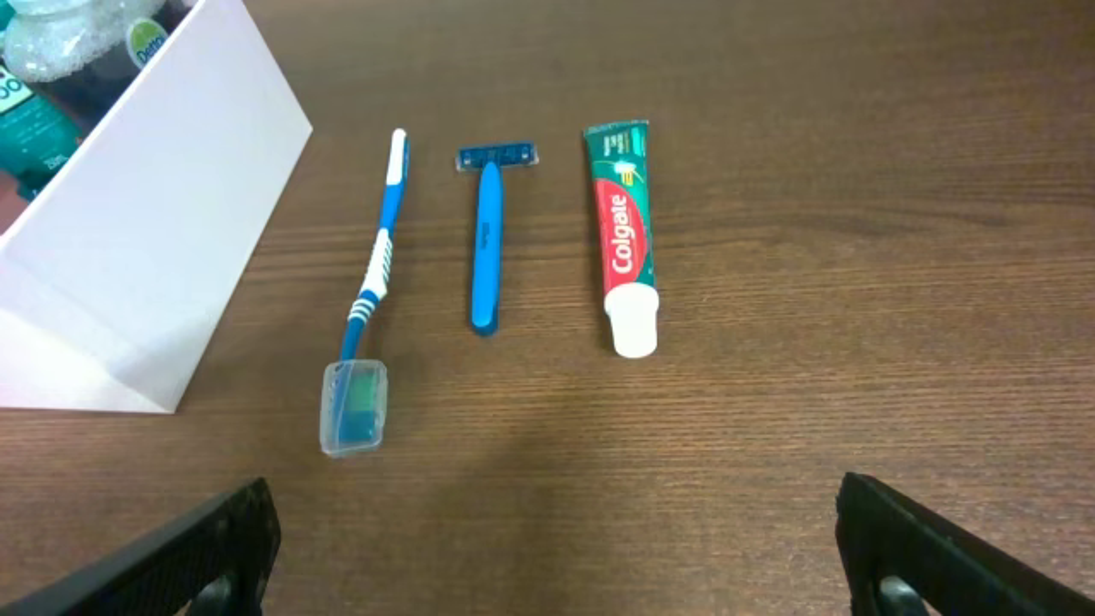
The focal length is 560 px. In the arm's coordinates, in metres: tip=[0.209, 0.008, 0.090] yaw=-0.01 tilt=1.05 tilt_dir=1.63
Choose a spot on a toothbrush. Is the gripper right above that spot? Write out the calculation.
Toothbrush: pixel (373, 284)
Where the gripper would land: (581, 599)
Offset right in the image ≈ -0.089 m
Offset up in the image ≈ 0.125 m
Image right, in the arm's axes = (cos(yaw), sin(yaw)) = (cos(-0.01), sin(-0.01)) = (1.000, -0.010)
Image up, in the arm's axes = (-sin(yaw), cos(yaw)) = (0.010, 1.000)
Move = offset right × image right + offset up × image up = -0.089 × (1.000, -0.010) + 0.125 × (0.010, 1.000) = (-0.088, 0.126) m
Target = tip + move = (0.209, 0.008) + (-0.088, 0.126) = (0.121, 0.134) m
Length of the move = √((-0.088)² + 0.126²) = 0.154 m
Lined up (within 0.02 m)? 0.154 ≥ 0.02, so no
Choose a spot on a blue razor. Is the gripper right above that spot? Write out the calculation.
Blue razor: pixel (485, 159)
Where the gripper would land: (581, 599)
Offset right in the image ≈ -0.045 m
Offset up in the image ≈ 0.211 m
Image right, in the arm's axes = (cos(yaw), sin(yaw)) = (cos(-0.01), sin(-0.01)) = (1.000, -0.010)
Image up, in the arm's axes = (-sin(yaw), cos(yaw)) = (0.010, 1.000)
Move = offset right × image right + offset up × image up = -0.045 × (1.000, -0.010) + 0.211 × (0.010, 1.000) = (-0.043, 0.211) m
Target = tip + move = (0.209, 0.008) + (-0.043, 0.211) = (0.166, 0.219) m
Length of the move = √((-0.043)² + 0.211²) = 0.215 m
Lined up (within 0.02 m)? 0.215 ≥ 0.02, so no
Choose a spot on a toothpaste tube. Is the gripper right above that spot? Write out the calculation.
Toothpaste tube: pixel (613, 139)
Where the gripper would land: (581, 599)
Offset right in the image ≈ 0.023 m
Offset up in the image ≈ 0.208 m
Image right, in the arm's axes = (cos(yaw), sin(yaw)) = (cos(-0.01), sin(-0.01)) = (1.000, -0.010)
Image up, in the arm's axes = (-sin(yaw), cos(yaw)) = (0.010, 1.000)
Move = offset right × image right + offset up × image up = 0.023 × (1.000, -0.010) + 0.208 × (0.010, 1.000) = (0.025, 0.208) m
Target = tip + move = (0.209, 0.008) + (0.025, 0.208) = (0.234, 0.216) m
Length of the move = √(0.025² + 0.208²) = 0.209 m
Lined up (within 0.02 m)? 0.209 ≥ 0.02, so no
